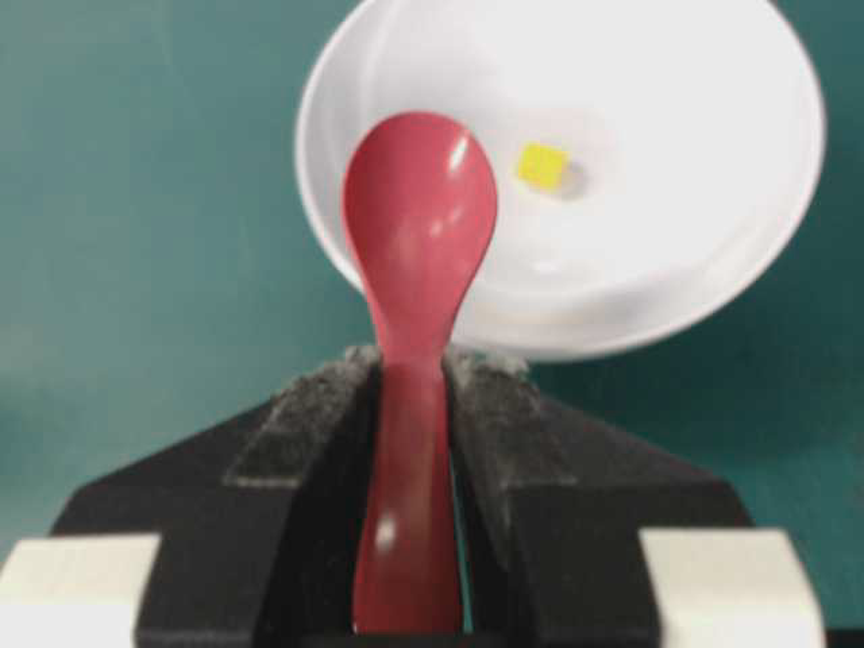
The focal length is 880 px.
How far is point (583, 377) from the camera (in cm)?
29.9
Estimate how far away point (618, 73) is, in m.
0.307
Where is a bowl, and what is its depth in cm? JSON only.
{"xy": [682, 107], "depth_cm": 29.6}
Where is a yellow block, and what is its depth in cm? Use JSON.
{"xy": [544, 162], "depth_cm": 30.4}
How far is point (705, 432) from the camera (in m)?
0.288
